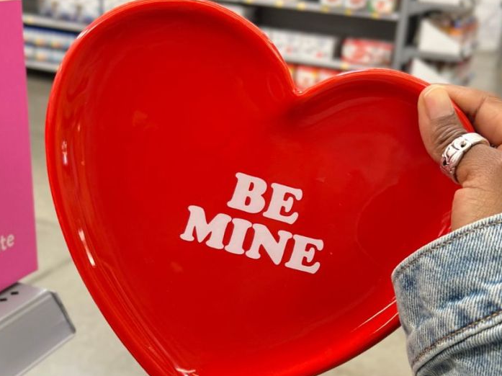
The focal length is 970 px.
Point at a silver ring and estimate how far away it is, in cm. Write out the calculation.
Location: (458, 153)
Edges: (443, 172), (475, 132)
Apparent size = sqrt((475 - 443)^2 + (172 - 132)^2) = 51 px
True size ≈ 2.5 cm
Depth = focal length * true size / apparent size = 970 * 2.5 / 51 = 47.5 cm
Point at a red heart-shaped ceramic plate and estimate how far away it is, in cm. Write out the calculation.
Location: (235, 197)
Edges: (75, 44), (379, 338)
Apparent size = sqrt((379 - 75)^2 + (338 - 44)^2) = 423 px
True size ≈ 21.6 cm
Depth = focal length * true size / apparent size = 970 * 21.6 / 423 = 49.5 cm
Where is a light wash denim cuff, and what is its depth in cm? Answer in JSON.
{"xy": [490, 279], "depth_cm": 44.8}
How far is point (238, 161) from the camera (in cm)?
49.6
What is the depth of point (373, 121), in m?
0.490
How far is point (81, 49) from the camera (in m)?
0.480
